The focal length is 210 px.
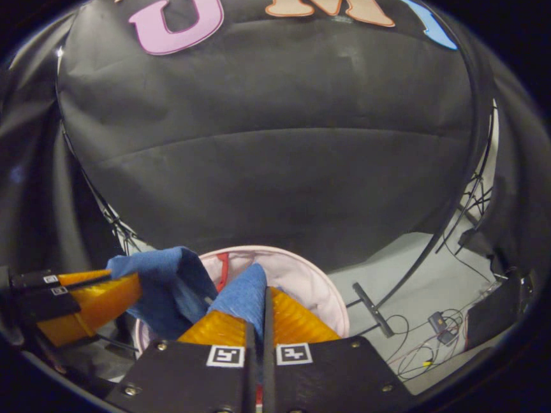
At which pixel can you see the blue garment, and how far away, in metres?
(245,294), 0.122 metres

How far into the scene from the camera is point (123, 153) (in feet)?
1.44

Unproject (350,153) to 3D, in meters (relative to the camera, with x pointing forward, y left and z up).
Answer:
(0.463, -0.186, 0.145)

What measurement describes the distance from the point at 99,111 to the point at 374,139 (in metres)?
0.75

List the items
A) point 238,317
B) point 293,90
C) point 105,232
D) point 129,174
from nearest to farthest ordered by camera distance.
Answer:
point 238,317
point 293,90
point 129,174
point 105,232

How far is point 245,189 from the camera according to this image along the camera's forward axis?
1.705 ft

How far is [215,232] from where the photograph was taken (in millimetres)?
607

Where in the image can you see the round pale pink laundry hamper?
[315, 278]

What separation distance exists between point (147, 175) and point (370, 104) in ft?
2.06

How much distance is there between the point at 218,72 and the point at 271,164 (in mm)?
288

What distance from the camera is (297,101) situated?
402mm

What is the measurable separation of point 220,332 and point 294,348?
40mm

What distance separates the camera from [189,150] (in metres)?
0.45

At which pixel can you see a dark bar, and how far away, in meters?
(368, 302), 0.804 meters

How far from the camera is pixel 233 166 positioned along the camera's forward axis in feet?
1.58

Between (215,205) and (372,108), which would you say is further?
(215,205)

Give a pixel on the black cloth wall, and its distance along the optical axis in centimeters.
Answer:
(268, 151), 46.2 centimeters

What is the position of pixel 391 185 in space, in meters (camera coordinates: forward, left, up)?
(0.523, -0.338, 0.068)

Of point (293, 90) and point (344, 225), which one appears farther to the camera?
point (344, 225)

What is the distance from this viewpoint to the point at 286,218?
583 millimetres

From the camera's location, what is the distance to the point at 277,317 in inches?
3.92
